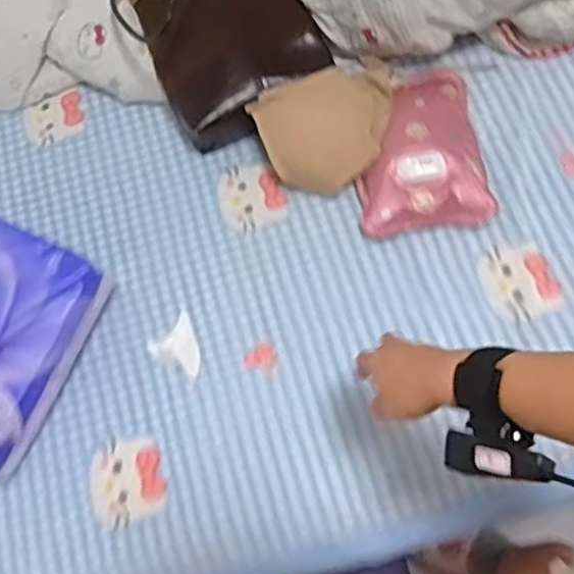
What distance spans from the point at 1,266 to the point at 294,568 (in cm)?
48.4

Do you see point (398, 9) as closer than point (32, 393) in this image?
No

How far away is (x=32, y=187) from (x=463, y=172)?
604 millimetres

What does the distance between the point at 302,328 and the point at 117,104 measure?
452mm

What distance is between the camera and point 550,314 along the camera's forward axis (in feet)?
2.917

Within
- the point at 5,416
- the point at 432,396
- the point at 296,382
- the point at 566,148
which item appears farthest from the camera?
the point at 566,148

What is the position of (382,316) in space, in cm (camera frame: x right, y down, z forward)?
(12.0, 3.6, 90.8)

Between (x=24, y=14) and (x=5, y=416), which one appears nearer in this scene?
(x=5, y=416)

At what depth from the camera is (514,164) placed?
3.173 ft

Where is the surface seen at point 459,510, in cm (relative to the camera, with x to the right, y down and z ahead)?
(19.3, 25.0, 83.0)

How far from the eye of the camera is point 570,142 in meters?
0.975

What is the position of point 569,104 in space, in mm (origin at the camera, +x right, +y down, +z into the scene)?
(391, -255, 999)

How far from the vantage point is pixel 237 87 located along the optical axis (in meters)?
0.940

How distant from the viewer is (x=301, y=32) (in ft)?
3.167

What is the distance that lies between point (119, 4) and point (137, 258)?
374 millimetres

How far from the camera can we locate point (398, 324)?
2.967ft

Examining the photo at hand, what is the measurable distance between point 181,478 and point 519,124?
0.648m

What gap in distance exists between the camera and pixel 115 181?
1.008 meters

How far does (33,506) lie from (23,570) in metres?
0.070

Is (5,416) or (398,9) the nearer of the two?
(5,416)

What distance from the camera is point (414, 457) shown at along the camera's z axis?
84.0cm

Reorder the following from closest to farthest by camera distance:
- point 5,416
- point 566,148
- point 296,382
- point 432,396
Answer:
point 432,396, point 5,416, point 296,382, point 566,148

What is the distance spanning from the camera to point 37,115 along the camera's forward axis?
1.051 m
